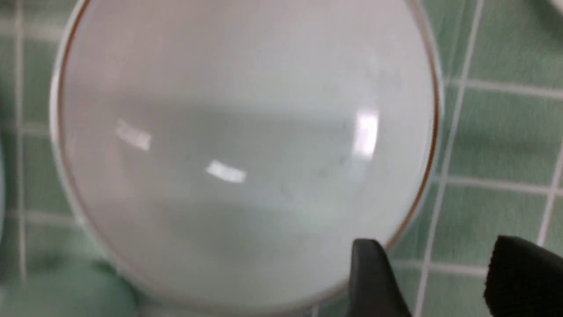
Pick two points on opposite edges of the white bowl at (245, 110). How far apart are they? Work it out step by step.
True size ≈ 16.3 cm
Edges: (56, 157), (433, 157)
Size in the image = 433 − 56 = 377 px
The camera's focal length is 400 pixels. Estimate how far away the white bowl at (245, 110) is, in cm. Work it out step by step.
Distance from the camera = focal length × true size / size in the image = 400 × 16.3 / 377 = 17.3 cm
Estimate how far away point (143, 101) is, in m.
0.170
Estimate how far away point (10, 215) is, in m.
0.184
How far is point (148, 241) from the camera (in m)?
0.183
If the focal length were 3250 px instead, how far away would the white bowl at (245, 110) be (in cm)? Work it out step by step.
Distance from the camera = focal length × true size / size in the image = 3250 × 16.3 / 377 = 140.5 cm
